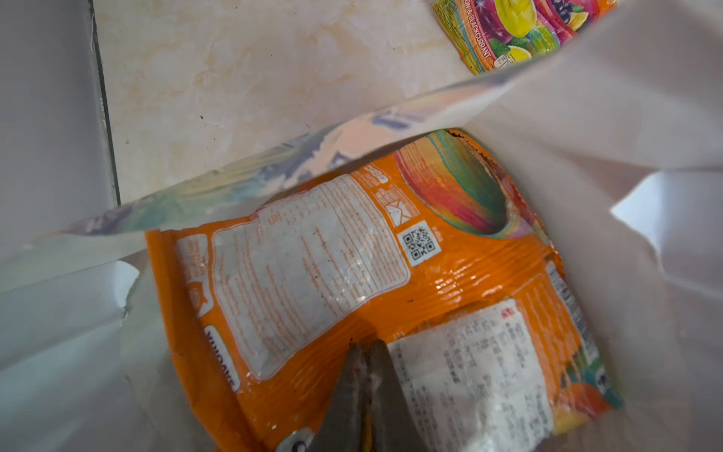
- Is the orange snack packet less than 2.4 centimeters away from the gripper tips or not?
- No
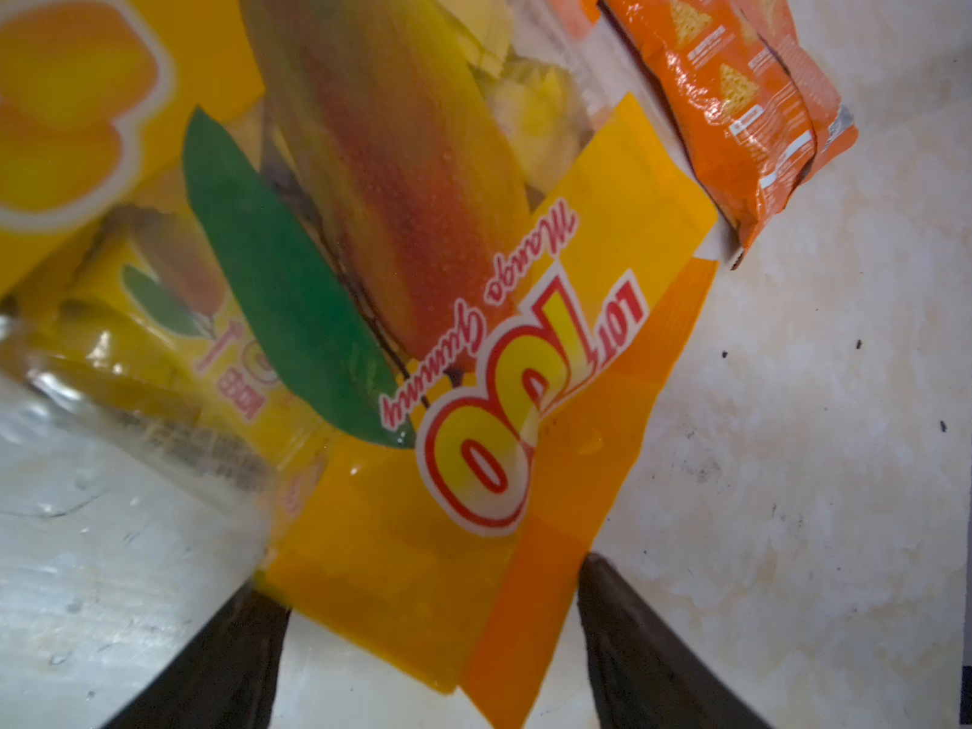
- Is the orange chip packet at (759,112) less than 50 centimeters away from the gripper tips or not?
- Yes
